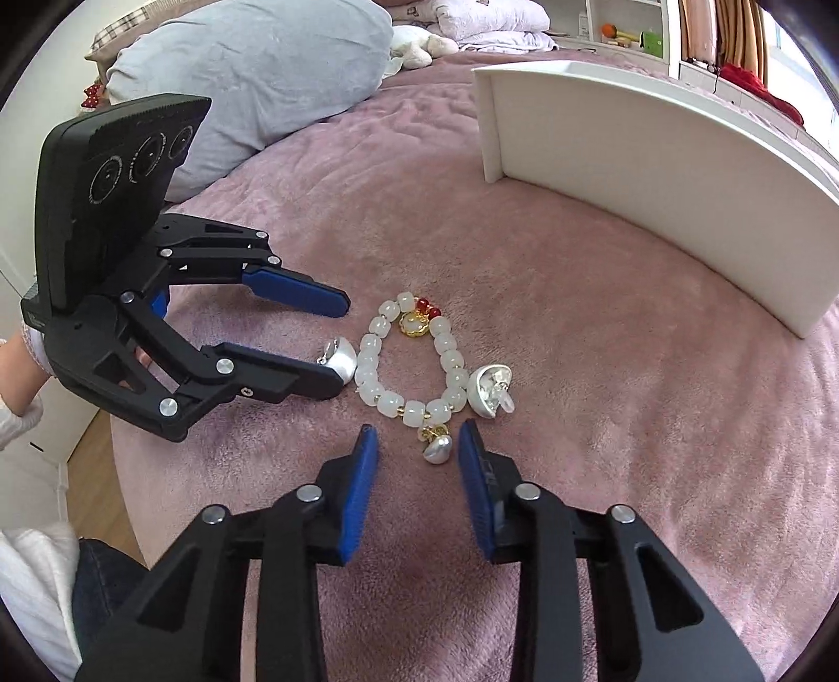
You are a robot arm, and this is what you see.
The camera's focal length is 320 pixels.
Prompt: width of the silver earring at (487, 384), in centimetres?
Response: 1.7

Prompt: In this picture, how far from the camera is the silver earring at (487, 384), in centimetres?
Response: 12.9

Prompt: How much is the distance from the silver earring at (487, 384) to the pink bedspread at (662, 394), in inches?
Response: 3.2

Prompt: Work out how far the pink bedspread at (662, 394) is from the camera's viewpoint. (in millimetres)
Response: 110

